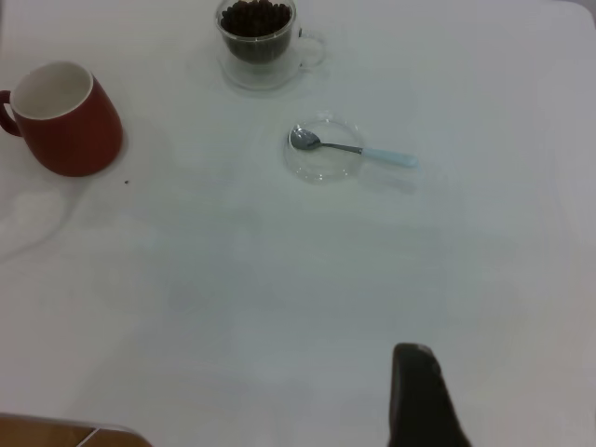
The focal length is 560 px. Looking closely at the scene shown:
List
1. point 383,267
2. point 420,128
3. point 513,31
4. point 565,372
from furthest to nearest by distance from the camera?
point 513,31, point 420,128, point 383,267, point 565,372

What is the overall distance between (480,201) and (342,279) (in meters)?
0.16

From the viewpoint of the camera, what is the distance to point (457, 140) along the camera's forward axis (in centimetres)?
59.7

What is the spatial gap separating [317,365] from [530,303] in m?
0.20

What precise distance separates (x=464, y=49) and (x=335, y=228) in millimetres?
288

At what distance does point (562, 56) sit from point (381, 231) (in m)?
0.32

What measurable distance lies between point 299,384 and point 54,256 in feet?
0.86

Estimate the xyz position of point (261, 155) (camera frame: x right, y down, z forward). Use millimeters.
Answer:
(-34, -78, 598)

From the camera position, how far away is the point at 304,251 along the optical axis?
1.755 ft

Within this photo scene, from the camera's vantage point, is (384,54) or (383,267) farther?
(384,54)

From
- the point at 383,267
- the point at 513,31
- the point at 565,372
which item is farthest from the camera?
the point at 513,31

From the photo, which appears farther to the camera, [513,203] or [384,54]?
[384,54]

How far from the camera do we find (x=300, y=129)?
2.009ft

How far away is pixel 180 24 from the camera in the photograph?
70.6 centimetres

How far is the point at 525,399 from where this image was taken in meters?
0.46

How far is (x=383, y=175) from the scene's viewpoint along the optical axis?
577mm

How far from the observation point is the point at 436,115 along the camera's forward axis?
0.62 m

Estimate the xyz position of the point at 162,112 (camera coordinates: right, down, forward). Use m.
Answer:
(-0.145, -0.130, 0.632)

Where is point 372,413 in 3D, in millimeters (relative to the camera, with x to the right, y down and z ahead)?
(64, 148, 456)

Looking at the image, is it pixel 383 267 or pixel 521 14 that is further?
pixel 521 14

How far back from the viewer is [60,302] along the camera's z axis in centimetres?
51.6

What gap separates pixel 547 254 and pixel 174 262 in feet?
1.13

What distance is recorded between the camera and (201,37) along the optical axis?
0.69 m
